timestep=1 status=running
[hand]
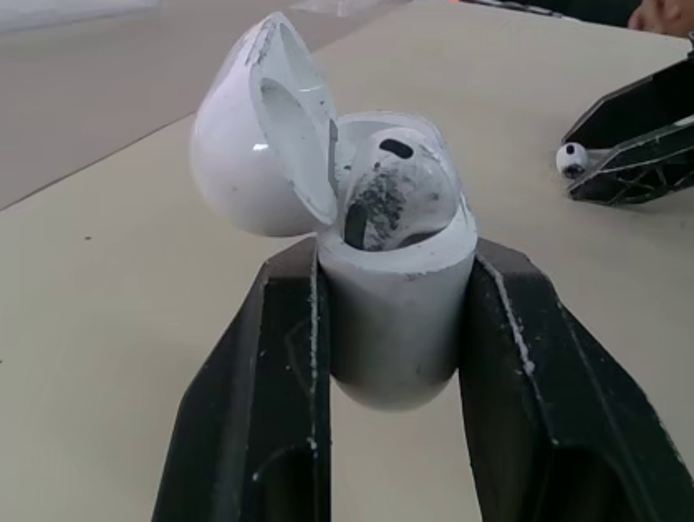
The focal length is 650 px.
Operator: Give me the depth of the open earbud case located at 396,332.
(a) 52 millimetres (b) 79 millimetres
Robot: b
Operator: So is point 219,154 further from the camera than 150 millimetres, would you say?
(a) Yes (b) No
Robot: b
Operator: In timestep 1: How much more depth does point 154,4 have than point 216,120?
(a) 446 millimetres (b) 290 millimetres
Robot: a
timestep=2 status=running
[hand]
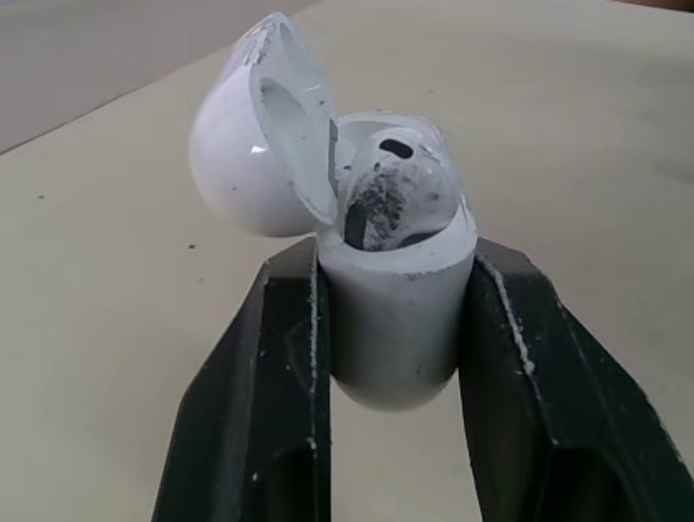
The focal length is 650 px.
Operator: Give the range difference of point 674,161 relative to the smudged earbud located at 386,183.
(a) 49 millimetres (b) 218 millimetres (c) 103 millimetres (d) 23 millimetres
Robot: b
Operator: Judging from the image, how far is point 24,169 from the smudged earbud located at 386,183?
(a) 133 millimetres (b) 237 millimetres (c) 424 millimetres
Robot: b
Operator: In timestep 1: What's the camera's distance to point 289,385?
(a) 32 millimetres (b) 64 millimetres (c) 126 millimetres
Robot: b
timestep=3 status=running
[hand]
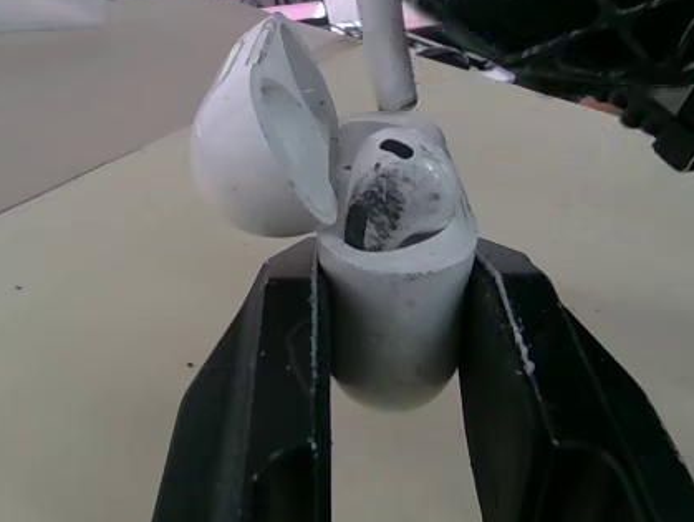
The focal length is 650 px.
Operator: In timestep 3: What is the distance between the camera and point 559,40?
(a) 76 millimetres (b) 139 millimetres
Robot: a
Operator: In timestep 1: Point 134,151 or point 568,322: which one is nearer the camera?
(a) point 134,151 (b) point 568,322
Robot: b
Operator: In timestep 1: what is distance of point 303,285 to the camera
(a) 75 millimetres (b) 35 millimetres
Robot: a
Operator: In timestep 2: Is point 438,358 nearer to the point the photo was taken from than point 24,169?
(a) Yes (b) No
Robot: a
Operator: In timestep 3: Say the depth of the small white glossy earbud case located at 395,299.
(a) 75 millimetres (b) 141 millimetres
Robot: a
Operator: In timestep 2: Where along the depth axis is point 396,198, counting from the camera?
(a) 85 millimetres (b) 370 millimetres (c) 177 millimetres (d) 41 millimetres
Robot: a
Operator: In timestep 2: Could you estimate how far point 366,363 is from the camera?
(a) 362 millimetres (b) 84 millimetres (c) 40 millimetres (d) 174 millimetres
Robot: b
